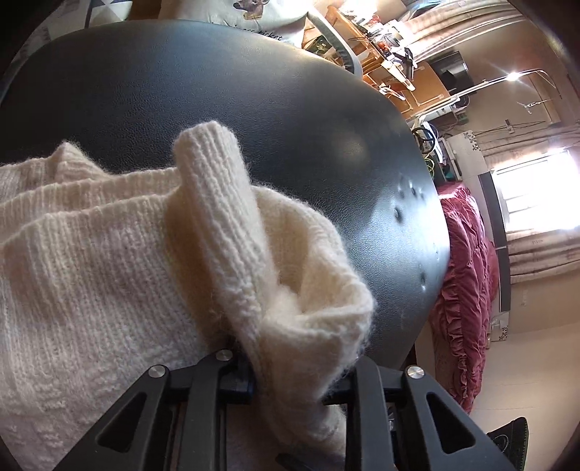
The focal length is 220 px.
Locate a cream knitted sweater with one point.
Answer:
[90,271]

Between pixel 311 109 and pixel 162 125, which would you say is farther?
pixel 311 109

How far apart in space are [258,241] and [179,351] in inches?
2.69

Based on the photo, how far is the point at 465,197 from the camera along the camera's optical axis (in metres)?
1.341

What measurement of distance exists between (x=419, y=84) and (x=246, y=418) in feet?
7.886

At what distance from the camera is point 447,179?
2.041m

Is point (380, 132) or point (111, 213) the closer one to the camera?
point (111, 213)

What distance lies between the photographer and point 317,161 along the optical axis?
22.0 cm

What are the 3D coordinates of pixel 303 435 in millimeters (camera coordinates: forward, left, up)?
(77, -9, -85)

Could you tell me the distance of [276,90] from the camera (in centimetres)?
20.6

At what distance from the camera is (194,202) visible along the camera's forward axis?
8.6 centimetres

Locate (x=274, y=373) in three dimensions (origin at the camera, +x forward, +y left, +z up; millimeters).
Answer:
(76, 4, -46)

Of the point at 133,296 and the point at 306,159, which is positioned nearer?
the point at 133,296

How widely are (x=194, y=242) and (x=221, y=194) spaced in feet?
0.091

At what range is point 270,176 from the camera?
7.08 inches

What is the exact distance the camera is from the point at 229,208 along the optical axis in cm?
9.0

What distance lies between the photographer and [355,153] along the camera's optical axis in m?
0.271

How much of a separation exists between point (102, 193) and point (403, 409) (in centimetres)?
17.5
